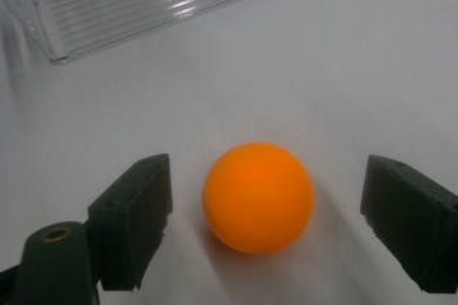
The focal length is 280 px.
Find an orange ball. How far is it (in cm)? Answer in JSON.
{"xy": [257, 196], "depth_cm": 8.7}
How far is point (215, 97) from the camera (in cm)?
15.9
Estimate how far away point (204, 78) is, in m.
0.17
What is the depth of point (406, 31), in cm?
18.4
